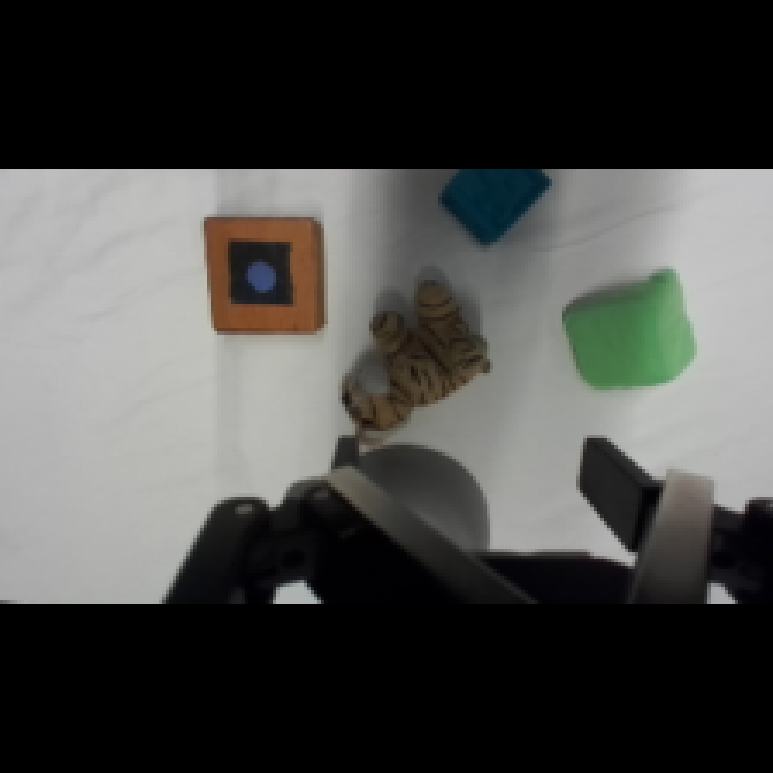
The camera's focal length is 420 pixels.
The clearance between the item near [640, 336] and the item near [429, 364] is 7.1 centimetres.
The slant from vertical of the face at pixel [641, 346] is 64 deg.
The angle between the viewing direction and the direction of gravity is 14 deg.
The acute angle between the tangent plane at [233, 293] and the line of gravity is 87 deg.
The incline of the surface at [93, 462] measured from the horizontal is 0 deg.
